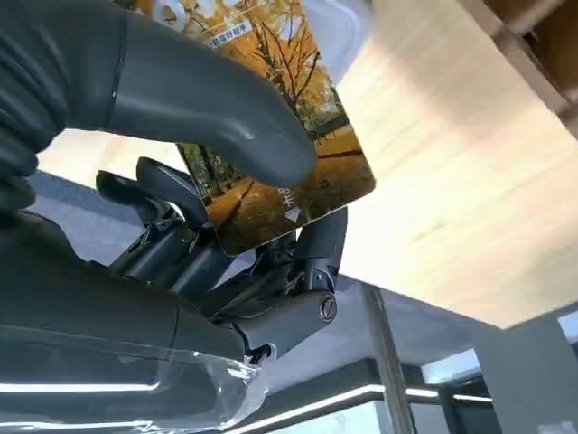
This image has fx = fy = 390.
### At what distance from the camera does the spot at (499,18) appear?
Somewhere near 0.087 m.

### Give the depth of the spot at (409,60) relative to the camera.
I'd say 0.177 m.

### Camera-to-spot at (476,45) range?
0.174 m.

